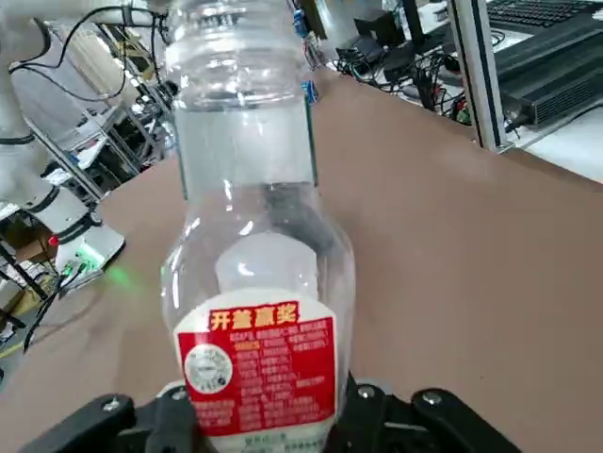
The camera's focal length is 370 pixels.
Prompt: need distance the point at 415,125 to the point at 468,197
I need it in millimetres. A rough figure will do. Number only.
Response: 317

Prompt: Tell me the distance from the viewpoint to the point at 262,343. I need it in millimetres. A rough figure will do. Number only.
Response: 90

Prompt: Depth order question: does the point at 515,275 come after the point at 415,125 going away from the camera?
Response: no

